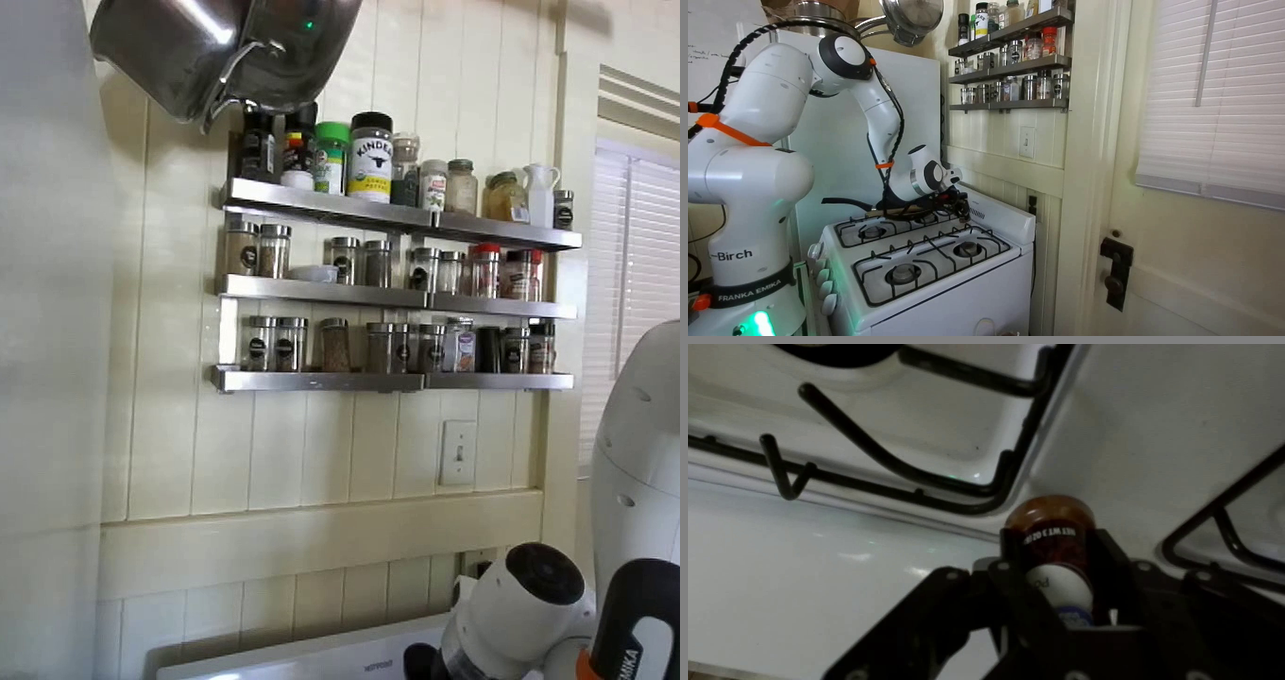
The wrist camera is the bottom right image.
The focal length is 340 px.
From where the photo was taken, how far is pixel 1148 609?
0.309 ft

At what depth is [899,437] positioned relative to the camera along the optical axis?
197 mm

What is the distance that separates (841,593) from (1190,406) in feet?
0.684

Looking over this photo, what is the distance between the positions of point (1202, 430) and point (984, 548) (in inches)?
5.50

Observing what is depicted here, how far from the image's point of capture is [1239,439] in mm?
150

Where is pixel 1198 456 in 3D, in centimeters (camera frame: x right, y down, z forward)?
(9.8, -2.7, 15.9)

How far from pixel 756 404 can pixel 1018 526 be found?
0.161 metres

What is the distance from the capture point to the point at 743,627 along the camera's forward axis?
0.642 ft

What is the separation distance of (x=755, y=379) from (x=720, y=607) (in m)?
0.130

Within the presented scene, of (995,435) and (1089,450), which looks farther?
(995,435)

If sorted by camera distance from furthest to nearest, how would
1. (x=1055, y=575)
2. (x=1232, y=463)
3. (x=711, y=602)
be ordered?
(x=711, y=602) > (x=1232, y=463) > (x=1055, y=575)

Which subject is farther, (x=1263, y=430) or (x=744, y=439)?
(x=744, y=439)

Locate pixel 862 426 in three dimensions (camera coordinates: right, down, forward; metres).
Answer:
(-0.071, -0.049, 0.194)

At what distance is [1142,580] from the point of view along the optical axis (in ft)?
0.378

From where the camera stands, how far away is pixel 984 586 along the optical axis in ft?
0.397

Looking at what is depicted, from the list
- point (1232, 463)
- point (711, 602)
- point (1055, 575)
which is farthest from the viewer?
point (711, 602)

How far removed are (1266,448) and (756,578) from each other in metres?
0.276

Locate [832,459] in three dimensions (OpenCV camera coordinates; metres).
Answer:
(-0.095, -0.033, 0.209)

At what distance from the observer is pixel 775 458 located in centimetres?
16.2

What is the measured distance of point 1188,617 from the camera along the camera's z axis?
9.2cm

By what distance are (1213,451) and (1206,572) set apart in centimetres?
6.7

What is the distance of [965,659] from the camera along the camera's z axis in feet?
0.686

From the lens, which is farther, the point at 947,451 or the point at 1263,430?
the point at 947,451
